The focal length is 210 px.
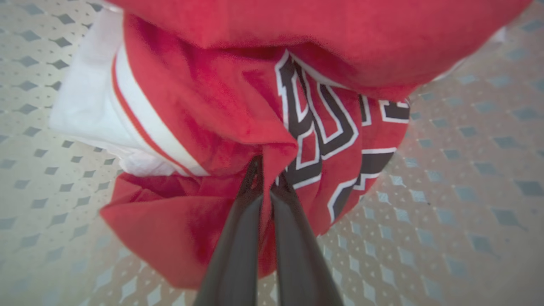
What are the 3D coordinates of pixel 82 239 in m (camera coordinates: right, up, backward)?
(-0.098, -0.048, -0.102)

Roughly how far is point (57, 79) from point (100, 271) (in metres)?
0.119

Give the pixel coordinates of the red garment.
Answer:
(238, 114)

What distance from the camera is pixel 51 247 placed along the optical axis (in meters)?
0.092

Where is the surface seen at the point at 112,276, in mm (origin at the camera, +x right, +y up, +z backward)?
(-77, -63, -95)

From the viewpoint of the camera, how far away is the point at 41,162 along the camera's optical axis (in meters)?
0.112

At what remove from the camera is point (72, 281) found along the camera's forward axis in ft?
0.282

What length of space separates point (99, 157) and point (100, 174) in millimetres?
15

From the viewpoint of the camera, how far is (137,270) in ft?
0.339

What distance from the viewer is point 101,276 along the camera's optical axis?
0.305 feet

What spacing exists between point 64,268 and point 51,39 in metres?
0.126

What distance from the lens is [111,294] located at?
9.0 centimetres

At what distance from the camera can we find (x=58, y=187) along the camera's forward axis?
11.3 cm

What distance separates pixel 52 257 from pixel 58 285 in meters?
0.015

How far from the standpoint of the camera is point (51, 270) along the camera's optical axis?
3.34 inches
